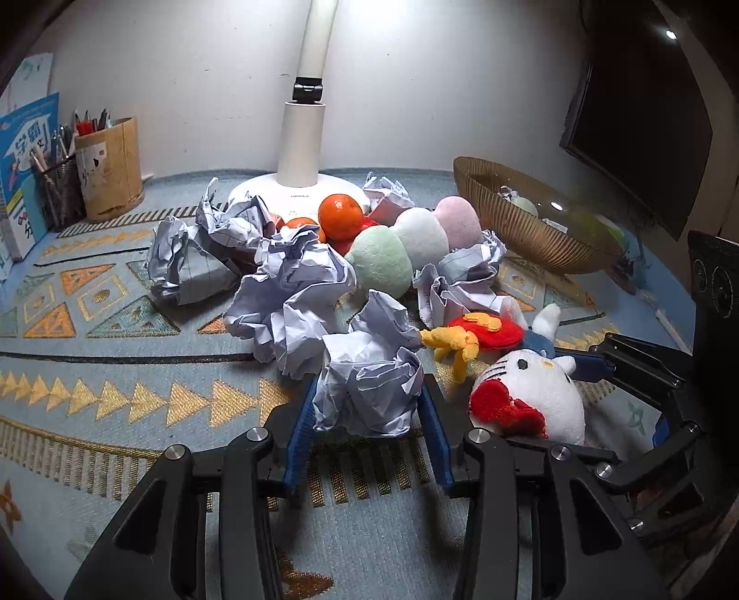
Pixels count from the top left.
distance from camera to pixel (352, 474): 0.116 m
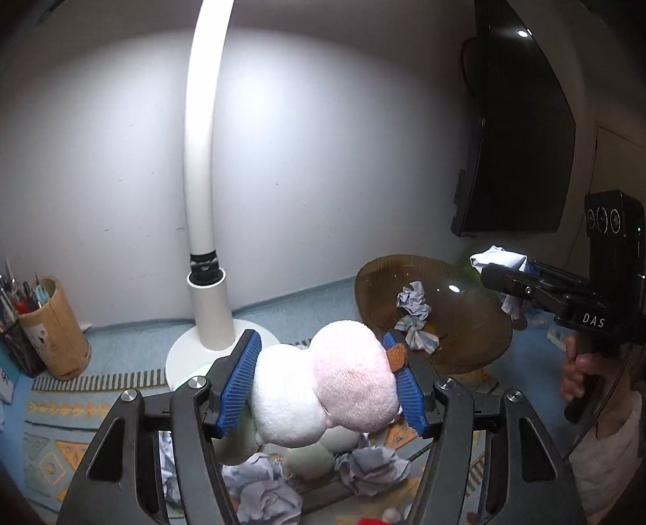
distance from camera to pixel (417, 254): 0.491 m
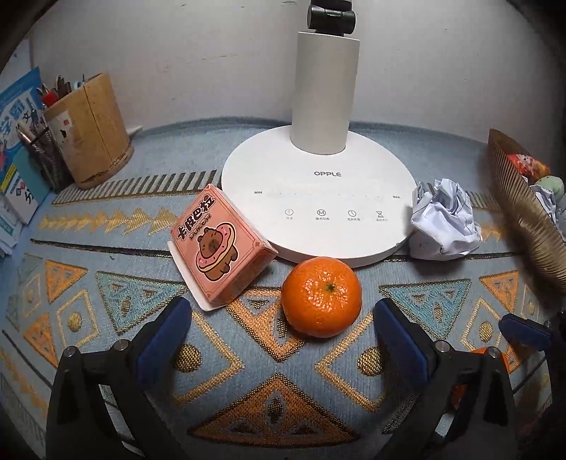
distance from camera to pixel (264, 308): 0.132 m
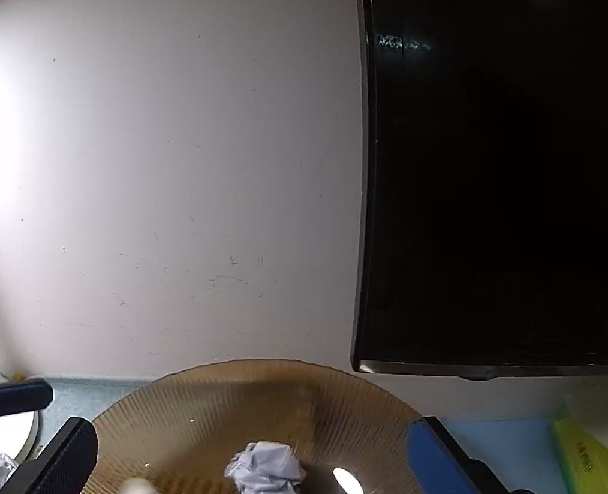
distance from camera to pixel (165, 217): 0.238 m
